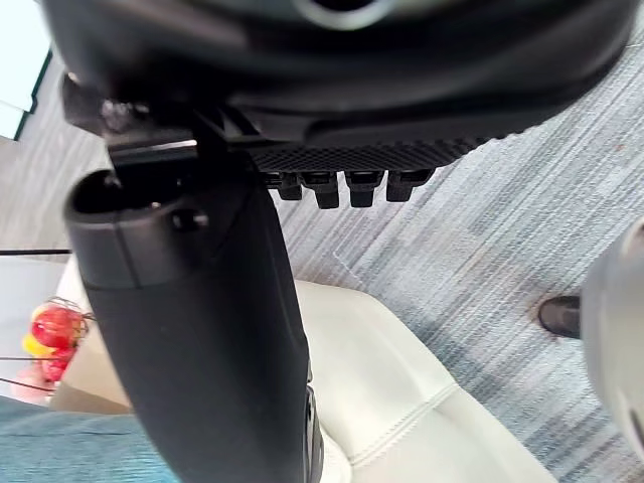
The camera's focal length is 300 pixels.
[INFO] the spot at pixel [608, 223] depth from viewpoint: 502 millimeters
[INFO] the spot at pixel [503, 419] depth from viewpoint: 528 millimeters
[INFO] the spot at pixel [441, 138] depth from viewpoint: 62 millimeters
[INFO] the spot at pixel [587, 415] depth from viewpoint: 478 millimeters
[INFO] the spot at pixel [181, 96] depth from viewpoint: 51 millimeters
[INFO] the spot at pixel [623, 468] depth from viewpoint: 446 millimeters
